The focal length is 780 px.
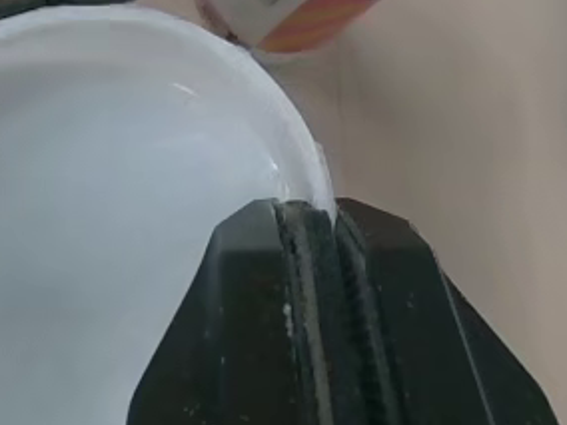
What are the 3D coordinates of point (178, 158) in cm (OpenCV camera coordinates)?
(-1.5, -0.8, 10.8)

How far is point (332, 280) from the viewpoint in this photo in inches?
2.88

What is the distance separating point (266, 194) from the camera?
0.108 m

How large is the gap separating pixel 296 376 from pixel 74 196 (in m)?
0.055

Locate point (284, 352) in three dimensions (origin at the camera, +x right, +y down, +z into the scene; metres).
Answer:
(0.000, 0.011, 0.064)

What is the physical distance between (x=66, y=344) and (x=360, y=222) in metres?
0.046

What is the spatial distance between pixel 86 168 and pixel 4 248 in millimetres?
15

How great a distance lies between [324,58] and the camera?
33.5 centimetres

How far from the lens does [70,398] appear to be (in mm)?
106

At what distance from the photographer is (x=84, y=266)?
107 millimetres

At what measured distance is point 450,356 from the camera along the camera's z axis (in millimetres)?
65

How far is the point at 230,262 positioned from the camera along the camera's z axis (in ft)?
0.237

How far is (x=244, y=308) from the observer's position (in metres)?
0.067

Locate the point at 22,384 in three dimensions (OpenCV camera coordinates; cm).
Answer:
(-3.5, 2.3, 10.4)

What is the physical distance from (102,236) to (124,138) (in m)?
0.014

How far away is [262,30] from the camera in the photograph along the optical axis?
302mm
